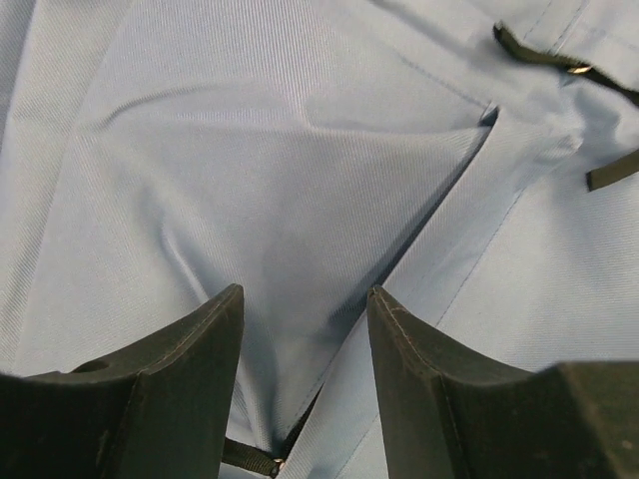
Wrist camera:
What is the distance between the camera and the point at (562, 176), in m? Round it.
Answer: approx. 0.18 meters
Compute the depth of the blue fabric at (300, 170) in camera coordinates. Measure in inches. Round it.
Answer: approx. 7 inches
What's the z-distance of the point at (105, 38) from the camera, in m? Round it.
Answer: approx. 0.16 meters
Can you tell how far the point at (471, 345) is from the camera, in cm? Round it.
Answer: approx. 18 centimeters
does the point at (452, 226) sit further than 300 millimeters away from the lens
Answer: no
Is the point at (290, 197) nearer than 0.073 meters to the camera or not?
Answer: no
